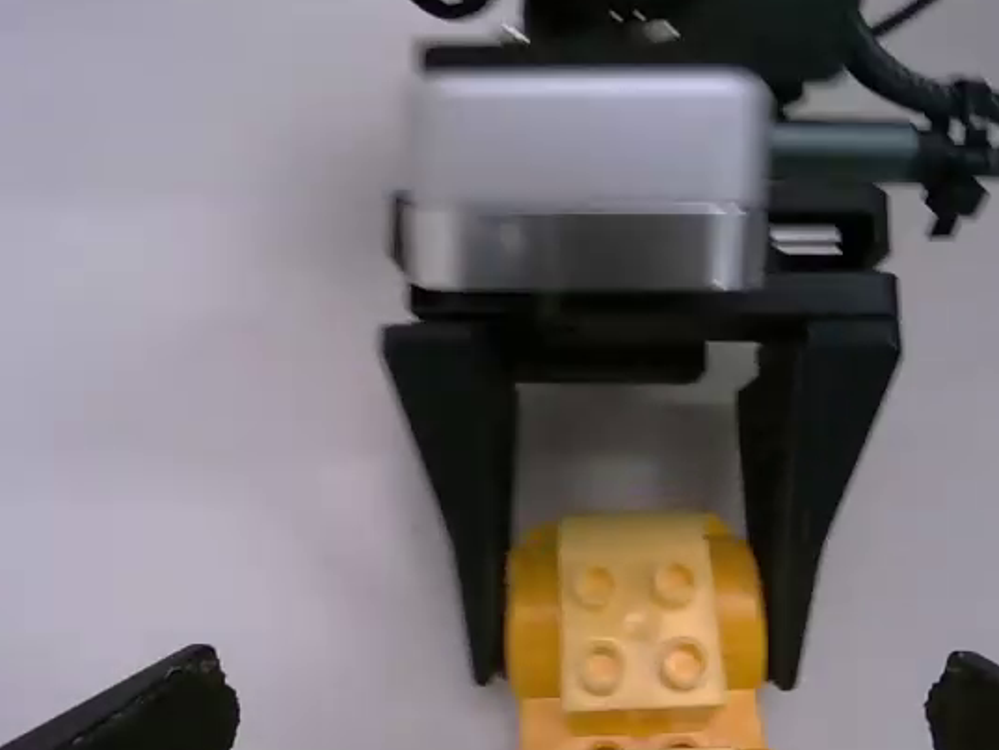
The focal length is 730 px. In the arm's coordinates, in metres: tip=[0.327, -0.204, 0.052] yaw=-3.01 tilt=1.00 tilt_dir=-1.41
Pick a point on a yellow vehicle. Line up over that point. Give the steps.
Yellow vehicle: at (637, 626)
Spot straight below the gripper: (590, 745)
Offset right in the picture: about 0.010 m
Offset up in the picture: about 0.022 m
Picture right, in the arm's axes = (cos(yaw), sin(yaw)) = (cos(-3.01), sin(-3.01)) = (-0.991, -0.131)
Picture up, in the arm's axes = (-sin(yaw), cos(yaw)) = (0.131, -0.991)
Move = offset right * picture right + offset up * picture up = 0.010 * (-0.991, -0.131) + 0.022 * (0.131, -0.991) = (-0.007, -0.023) m
Goal = tip + move = (0.327, -0.204) + (-0.007, -0.023) = (0.320, -0.227) m
Length of the move = sqrt((-0.007)^2 + (-0.023)^2) = 0.024 m
Lined up before the move (within 0.02 m)? 0.024 >= 0.02, so no
